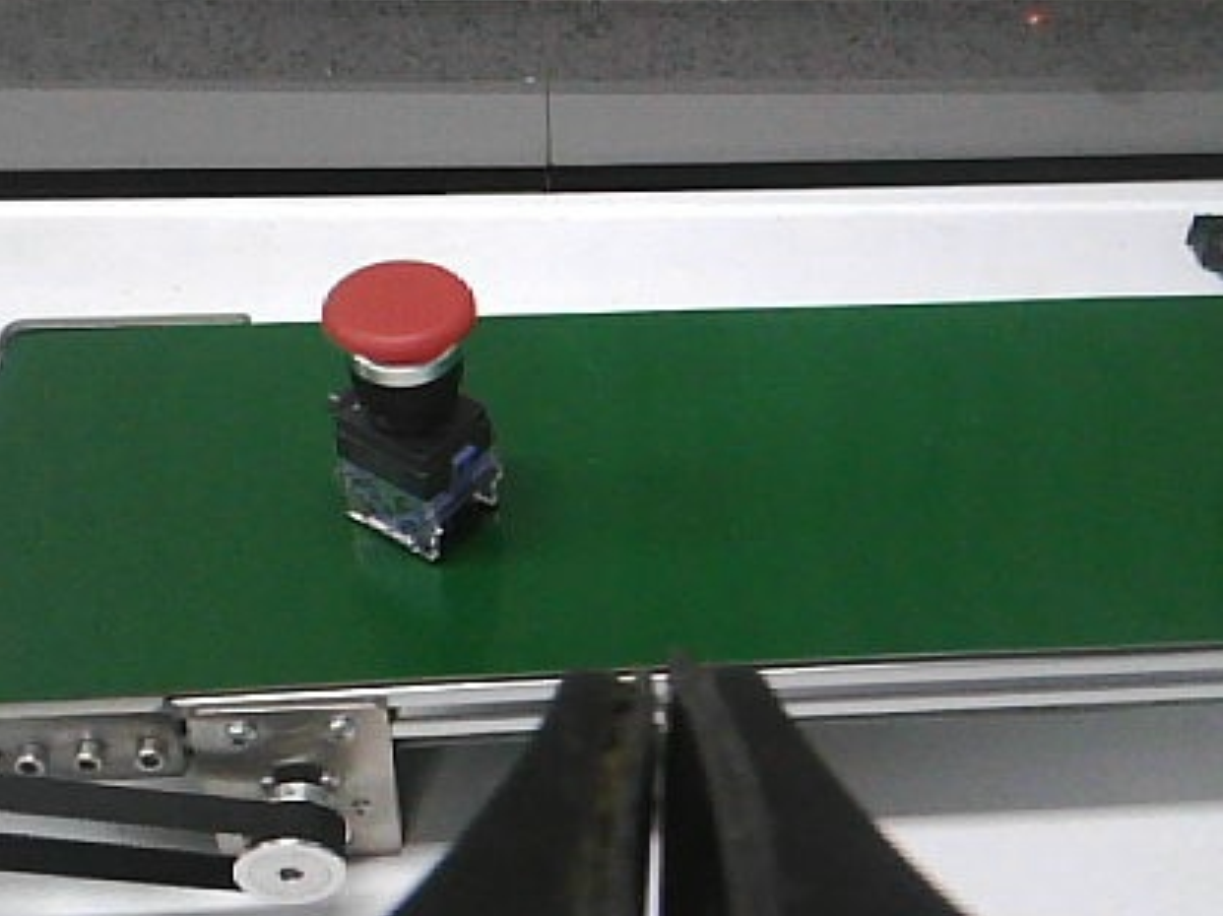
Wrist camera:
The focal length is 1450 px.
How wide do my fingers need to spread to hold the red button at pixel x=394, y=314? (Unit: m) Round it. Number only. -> 0.04
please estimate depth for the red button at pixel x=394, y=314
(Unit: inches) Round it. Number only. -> 14
